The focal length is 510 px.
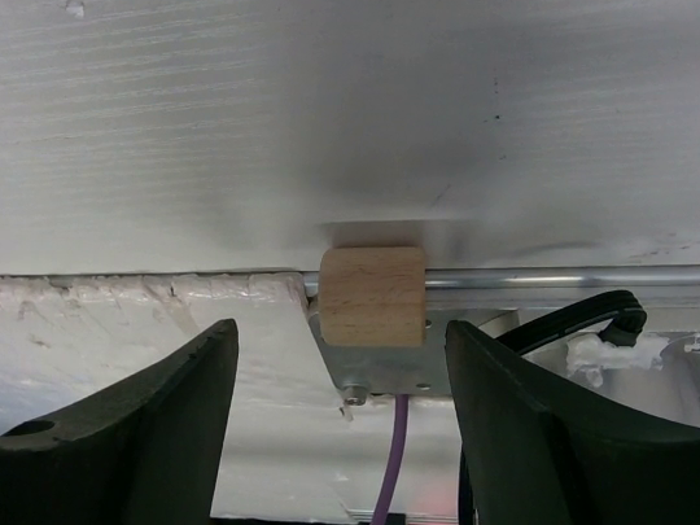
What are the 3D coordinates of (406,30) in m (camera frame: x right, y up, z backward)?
(0.010, 0.042, -0.092)

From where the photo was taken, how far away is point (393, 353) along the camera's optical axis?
0.16m

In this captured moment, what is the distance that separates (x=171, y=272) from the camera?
0.17 metres

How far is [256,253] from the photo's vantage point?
0.16 m

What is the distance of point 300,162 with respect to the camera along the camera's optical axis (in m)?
0.12

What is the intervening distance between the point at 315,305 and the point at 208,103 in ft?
0.26

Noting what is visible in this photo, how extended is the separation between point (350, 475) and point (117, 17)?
357 millimetres

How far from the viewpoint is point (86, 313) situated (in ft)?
0.63

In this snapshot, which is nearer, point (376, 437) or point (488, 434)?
point (488, 434)

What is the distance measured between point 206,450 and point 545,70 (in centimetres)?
10.7

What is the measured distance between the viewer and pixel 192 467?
4.16 inches

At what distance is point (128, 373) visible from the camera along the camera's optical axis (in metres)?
0.24

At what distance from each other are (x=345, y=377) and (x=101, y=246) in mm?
102

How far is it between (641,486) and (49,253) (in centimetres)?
17.7

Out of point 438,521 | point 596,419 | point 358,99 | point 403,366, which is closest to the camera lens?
point 596,419

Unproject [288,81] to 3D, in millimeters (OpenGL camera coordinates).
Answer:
(-13, 37, -104)

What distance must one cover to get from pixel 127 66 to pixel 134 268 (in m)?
0.09

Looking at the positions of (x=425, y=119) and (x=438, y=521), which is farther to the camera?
(x=438, y=521)

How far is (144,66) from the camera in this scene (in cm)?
10.3

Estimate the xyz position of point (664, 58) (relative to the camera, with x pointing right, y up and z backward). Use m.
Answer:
(0.058, 0.037, -0.092)

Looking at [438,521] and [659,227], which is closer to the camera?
[659,227]

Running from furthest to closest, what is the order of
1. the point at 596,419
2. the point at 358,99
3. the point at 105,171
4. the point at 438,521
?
the point at 438,521
the point at 105,171
the point at 358,99
the point at 596,419

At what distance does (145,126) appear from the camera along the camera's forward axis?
11.7cm
